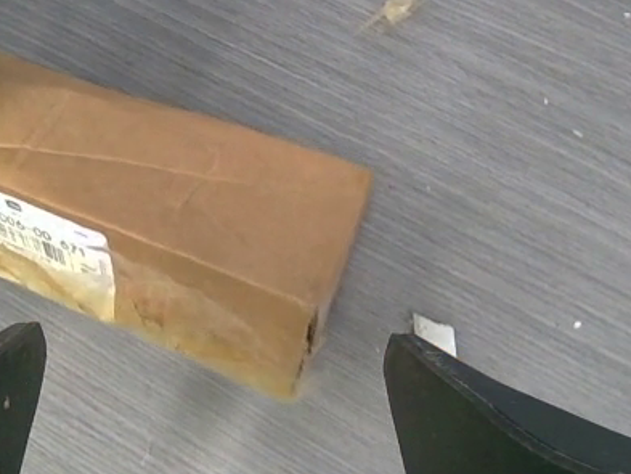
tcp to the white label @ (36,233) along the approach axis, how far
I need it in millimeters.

Around 80mm to go.

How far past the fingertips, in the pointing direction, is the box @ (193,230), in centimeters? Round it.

Roughly 6cm ahead of the tips.

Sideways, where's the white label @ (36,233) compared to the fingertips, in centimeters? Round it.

7cm left to line up with the white label @ (36,233).

